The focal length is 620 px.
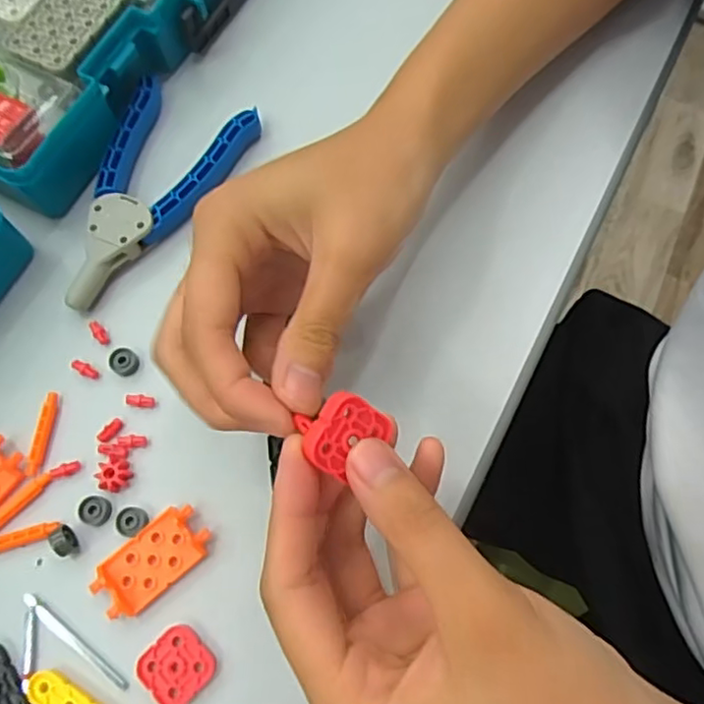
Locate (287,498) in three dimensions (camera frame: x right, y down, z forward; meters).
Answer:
(-0.019, 0.044, 0.186)

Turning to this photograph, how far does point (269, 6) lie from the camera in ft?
1.212

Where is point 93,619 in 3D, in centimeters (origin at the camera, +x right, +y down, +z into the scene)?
(-10.6, 11.0, 25.4)

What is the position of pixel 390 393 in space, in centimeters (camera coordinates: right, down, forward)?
(1.8, 1.9, 28.5)

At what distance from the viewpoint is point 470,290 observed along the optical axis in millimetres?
301

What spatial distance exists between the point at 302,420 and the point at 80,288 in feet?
0.505

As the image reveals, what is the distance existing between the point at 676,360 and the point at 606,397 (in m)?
0.085

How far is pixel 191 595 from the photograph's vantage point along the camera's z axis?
256 millimetres

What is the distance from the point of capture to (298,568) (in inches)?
7.17

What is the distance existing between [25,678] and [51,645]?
0.048ft

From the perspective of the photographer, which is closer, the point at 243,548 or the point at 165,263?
the point at 243,548

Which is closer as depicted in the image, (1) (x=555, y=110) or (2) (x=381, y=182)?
(2) (x=381, y=182)

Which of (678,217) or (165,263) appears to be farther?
(678,217)

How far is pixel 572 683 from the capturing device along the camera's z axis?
0.525ft

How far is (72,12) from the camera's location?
30.5cm

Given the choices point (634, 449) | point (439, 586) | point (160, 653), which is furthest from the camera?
point (634, 449)

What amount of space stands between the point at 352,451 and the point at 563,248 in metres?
0.177

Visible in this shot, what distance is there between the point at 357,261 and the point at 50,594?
190 mm

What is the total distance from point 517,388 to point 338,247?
0.408ft

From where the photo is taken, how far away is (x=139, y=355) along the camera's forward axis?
0.952ft

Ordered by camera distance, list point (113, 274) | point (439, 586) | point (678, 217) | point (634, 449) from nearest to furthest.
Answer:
point (439, 586) < point (113, 274) < point (634, 449) < point (678, 217)

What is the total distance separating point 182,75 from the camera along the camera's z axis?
0.339m

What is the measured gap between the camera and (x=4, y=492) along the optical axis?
10.55 inches
